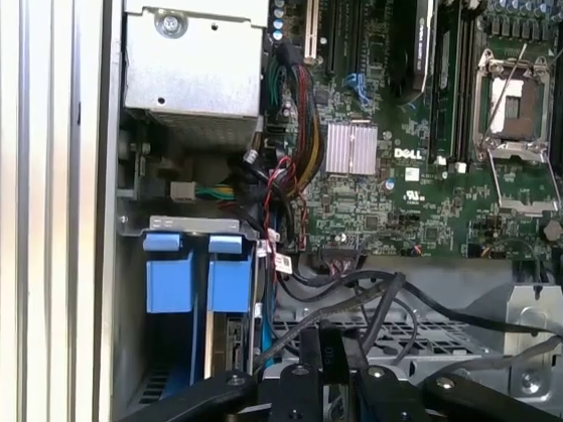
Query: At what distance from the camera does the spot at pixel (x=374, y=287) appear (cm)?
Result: About 32.9 centimeters
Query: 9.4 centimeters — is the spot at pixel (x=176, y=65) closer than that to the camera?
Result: No
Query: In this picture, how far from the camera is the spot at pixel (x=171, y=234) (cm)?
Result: About 20.1 centimeters
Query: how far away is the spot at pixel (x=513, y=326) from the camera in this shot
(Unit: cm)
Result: About 27.8 centimeters
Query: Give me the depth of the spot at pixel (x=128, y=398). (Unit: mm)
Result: About 229 millimeters
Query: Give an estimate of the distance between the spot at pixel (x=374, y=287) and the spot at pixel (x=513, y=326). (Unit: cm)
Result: About 10.5 centimeters
